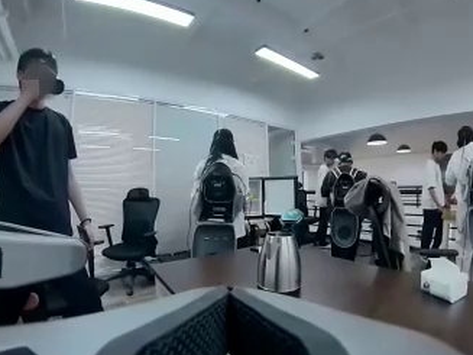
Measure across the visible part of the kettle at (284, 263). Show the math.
Physical span ≈ 14.1 cm
Edges: (258, 263), (300, 263)
Span in the image = 300 - 258 = 42 px
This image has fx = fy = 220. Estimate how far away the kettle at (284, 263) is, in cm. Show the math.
Depth = focal length · physical span / span in the image = 220 · 14.1 / 42 = 73.9 cm
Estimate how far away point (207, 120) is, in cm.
345.8
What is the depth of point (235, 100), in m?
3.790
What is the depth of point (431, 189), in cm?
233.2
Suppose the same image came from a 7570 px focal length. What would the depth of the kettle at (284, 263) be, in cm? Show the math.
Depth = focal length · physical span / span in the image = 7570 · 14.1 / 42 = 2541.4 cm
